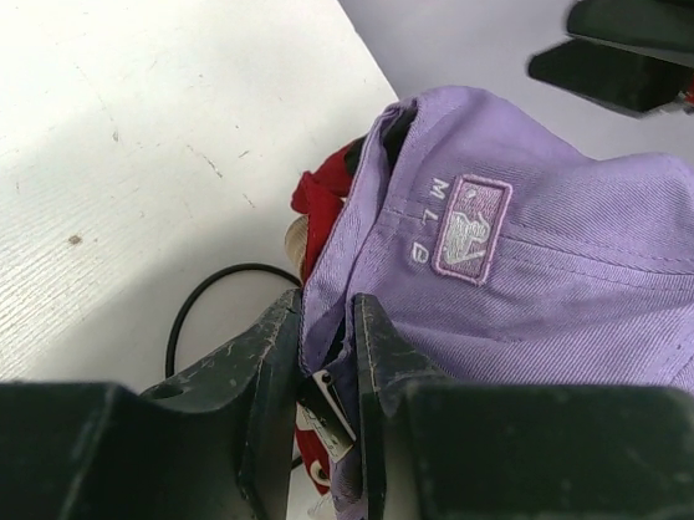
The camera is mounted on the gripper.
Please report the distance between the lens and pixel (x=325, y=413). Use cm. 12.1 cm.
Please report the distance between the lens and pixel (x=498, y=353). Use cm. 12.4 cm.
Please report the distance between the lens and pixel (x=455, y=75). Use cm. 56.3 cm.
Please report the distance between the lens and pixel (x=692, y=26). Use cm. 20.7 cm.
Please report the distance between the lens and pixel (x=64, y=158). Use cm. 28.2 cm.
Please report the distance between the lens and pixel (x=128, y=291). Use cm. 29.0 cm.
